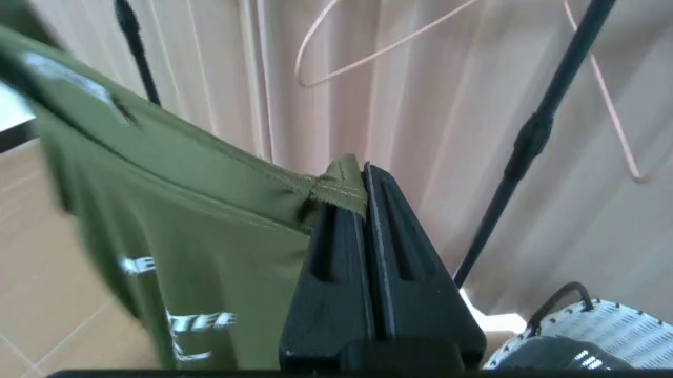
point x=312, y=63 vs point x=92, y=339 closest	point x=312, y=63
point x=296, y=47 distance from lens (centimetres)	76.7
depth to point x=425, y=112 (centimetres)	73.4
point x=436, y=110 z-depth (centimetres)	72.3
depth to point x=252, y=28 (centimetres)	75.5
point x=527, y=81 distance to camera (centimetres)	62.4
